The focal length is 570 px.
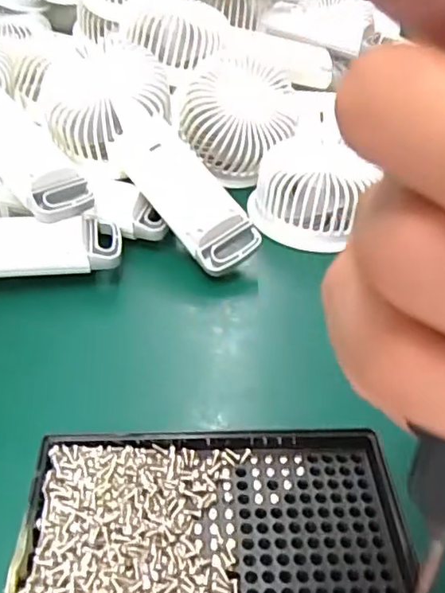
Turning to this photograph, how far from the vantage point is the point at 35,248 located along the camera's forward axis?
31.5 centimetres

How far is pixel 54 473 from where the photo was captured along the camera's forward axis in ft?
0.705

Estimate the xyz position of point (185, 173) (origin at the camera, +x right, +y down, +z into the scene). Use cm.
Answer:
(-2.2, -7.3, 34.7)

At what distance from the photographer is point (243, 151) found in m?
0.394

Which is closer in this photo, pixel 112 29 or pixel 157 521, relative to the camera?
pixel 157 521

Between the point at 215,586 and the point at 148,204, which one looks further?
the point at 148,204

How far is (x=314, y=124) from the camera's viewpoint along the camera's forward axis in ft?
1.338

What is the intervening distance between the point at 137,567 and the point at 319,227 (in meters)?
0.234

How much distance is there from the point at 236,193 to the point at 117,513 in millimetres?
267

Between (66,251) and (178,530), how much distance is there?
17.2cm

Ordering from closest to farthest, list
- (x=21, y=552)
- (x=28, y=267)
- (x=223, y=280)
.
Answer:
(x=21, y=552)
(x=28, y=267)
(x=223, y=280)

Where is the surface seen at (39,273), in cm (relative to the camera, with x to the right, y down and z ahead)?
(-10.4, -1.3, 31.8)

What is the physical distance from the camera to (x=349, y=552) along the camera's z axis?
204 millimetres

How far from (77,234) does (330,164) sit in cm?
16.1

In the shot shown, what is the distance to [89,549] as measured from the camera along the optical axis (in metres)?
0.193

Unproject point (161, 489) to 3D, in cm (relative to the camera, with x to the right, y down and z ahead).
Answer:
(-2.4, 7.5, 21.6)

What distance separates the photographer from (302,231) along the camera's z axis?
36.0cm

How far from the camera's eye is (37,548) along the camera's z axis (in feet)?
0.631

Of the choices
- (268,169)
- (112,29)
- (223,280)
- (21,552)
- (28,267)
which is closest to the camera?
(21,552)

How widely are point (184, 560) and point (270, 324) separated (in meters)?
0.155

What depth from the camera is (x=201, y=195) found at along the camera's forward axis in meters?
0.339

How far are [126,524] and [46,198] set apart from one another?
19.3cm
